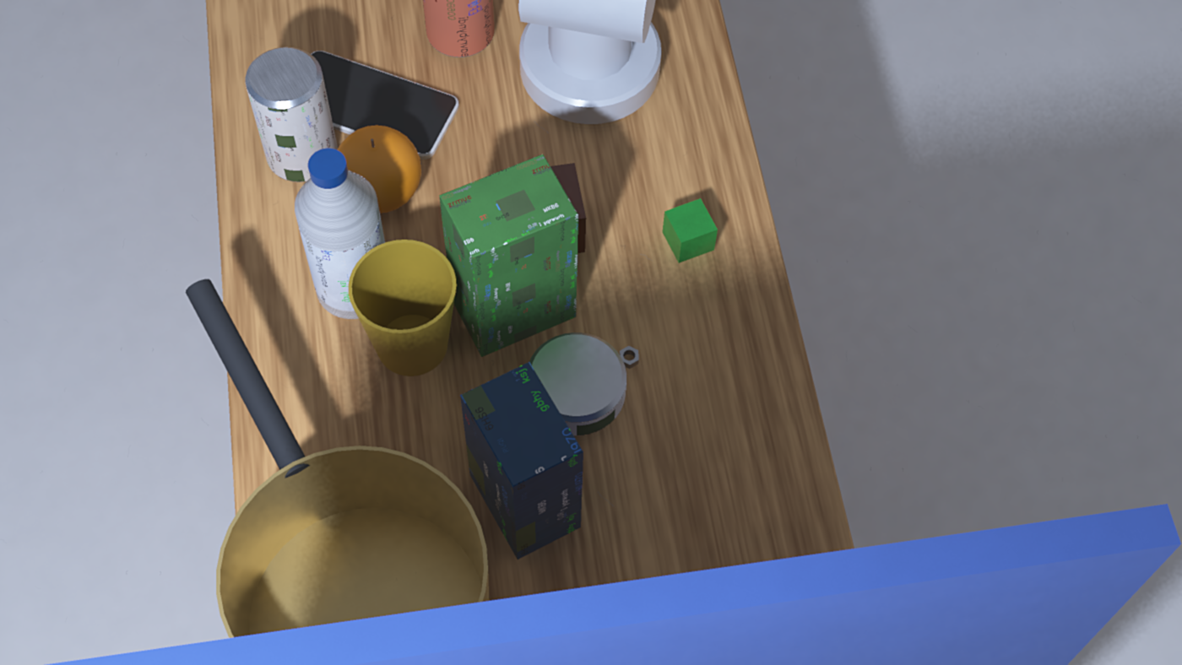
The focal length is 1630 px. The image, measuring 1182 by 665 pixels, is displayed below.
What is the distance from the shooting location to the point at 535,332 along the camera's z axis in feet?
4.67

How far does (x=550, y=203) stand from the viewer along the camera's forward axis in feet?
4.24

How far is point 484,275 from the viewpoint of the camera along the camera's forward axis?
1299 mm

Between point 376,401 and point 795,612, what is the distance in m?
0.71

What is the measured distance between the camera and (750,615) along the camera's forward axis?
0.74m

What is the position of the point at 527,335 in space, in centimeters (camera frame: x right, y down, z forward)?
(-5.6, 0.3, 142.2)

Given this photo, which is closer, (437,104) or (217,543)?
(437,104)

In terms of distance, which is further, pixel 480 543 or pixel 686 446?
pixel 686 446

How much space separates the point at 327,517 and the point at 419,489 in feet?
0.33

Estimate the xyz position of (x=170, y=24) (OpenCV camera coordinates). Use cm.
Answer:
(-60.3, -44.1, 233.7)

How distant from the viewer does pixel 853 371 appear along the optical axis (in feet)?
6.87

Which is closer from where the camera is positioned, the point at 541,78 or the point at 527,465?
the point at 527,465

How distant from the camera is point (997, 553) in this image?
0.74 metres

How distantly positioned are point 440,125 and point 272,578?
18.05 inches

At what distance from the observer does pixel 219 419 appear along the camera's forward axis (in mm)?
2044

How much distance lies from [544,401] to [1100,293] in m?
1.17

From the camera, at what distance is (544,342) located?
1.43 m

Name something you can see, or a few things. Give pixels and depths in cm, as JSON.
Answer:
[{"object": "cube", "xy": [689, 230], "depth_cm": 144.0}, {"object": "cup", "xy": [403, 302], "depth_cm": 141.5}]
